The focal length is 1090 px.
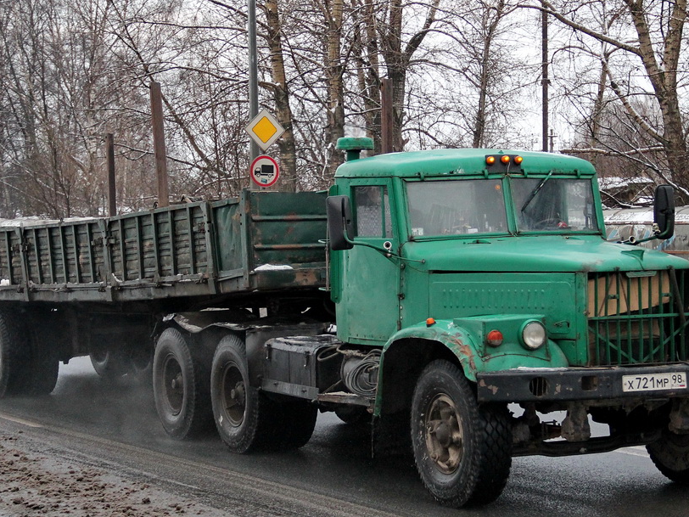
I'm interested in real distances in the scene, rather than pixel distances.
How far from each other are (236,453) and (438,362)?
2.83 m

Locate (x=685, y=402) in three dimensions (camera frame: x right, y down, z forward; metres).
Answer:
(2.10, 0.89, 6.64)

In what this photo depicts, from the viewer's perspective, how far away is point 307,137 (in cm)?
2547

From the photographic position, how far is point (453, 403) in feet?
21.3

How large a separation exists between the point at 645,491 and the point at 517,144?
18.9 meters

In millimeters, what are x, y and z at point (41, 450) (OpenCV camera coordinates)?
(-2470, 1562, 8882)

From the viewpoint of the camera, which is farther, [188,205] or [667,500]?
[188,205]

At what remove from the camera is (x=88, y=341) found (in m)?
12.7

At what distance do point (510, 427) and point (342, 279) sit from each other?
2.09 m

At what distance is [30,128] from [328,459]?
40.6 metres

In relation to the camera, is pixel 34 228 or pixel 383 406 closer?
pixel 383 406

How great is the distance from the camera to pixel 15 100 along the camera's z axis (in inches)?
1946

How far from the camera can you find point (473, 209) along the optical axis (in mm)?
7229

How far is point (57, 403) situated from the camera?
39.5 ft

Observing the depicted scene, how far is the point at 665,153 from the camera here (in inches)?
791

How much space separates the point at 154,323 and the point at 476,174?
15.8 ft

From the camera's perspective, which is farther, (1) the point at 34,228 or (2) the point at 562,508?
(1) the point at 34,228

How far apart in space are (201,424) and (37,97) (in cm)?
4082

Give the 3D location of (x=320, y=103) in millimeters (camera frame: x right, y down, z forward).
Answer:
(-535, -3439, 24077)

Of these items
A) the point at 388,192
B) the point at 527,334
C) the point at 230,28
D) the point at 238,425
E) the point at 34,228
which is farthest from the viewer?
the point at 230,28

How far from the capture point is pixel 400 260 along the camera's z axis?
23.9 ft

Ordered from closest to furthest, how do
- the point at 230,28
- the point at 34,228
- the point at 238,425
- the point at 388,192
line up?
the point at 388,192
the point at 238,425
the point at 34,228
the point at 230,28

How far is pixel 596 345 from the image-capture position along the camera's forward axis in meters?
6.34
